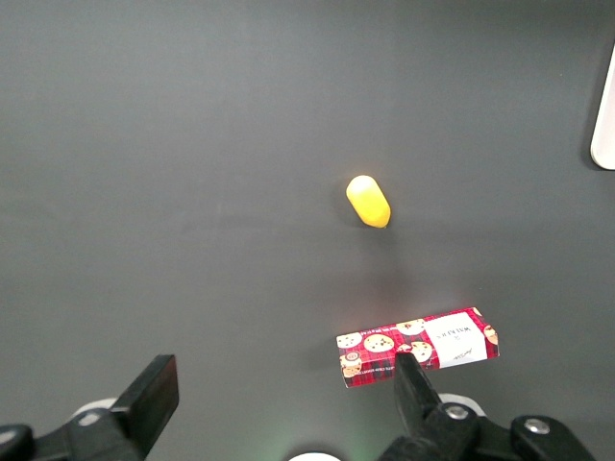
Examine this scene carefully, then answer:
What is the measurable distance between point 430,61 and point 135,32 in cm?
41.5

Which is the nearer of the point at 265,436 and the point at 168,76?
the point at 168,76

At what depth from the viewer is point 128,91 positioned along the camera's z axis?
0.535 meters

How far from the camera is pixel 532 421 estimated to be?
9.1cm

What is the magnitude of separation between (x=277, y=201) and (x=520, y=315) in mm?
448

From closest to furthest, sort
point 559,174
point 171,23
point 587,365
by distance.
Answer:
point 171,23 → point 559,174 → point 587,365

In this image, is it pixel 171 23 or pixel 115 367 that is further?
pixel 115 367

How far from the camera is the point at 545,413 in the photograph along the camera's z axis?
704mm

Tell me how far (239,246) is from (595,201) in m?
0.562

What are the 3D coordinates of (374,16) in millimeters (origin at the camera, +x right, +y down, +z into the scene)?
(88, -301, 509)

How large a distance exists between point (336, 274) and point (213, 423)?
361mm

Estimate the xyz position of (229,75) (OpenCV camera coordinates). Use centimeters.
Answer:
(-11.5, -22.8, 52.8)

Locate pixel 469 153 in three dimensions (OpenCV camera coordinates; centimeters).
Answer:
(23.9, -12.4, 55.8)

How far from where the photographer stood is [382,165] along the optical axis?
0.563m

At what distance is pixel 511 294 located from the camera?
614 mm

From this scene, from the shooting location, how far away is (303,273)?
605 millimetres

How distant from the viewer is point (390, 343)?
0.592 m

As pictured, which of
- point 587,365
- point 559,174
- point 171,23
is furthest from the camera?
point 587,365

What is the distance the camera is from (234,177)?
0.567 m

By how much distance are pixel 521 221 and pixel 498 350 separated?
22.2 centimetres

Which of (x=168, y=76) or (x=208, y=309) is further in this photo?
(x=208, y=309)

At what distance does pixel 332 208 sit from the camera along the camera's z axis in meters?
0.580

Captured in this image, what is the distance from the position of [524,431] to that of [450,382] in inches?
25.76
